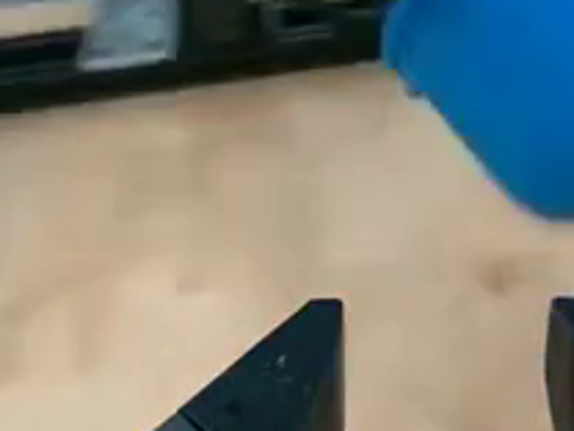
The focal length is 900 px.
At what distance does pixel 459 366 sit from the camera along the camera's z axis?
0.333 m

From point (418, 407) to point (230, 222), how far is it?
150 millimetres

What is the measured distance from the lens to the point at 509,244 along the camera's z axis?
0.390 m

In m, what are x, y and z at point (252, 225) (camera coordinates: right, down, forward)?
(-0.016, 0.004, 0.429)

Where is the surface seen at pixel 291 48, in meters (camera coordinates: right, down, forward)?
(0.003, -0.103, 0.550)

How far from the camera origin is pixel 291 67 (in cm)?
55.9

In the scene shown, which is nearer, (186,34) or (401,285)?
(401,285)

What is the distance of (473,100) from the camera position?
0.154 meters

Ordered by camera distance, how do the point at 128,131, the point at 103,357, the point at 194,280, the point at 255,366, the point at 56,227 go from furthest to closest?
the point at 128,131
the point at 56,227
the point at 194,280
the point at 103,357
the point at 255,366

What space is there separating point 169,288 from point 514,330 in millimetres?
150

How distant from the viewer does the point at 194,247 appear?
420 millimetres

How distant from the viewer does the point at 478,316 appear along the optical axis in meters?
0.353

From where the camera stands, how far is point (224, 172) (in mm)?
472

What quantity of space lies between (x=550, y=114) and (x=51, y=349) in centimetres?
27.7

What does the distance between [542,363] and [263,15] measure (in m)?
0.303

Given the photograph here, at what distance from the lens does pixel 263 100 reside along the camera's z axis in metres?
0.534

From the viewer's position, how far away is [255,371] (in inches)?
3.35

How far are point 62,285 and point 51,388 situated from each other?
0.216 ft

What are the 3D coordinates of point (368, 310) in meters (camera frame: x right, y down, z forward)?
(0.034, 0.039, 0.366)

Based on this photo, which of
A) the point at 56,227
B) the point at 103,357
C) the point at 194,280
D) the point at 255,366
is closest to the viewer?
the point at 255,366

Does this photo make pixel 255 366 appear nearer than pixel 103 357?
Yes

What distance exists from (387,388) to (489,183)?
14.2cm

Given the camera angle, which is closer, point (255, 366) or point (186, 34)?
point (255, 366)
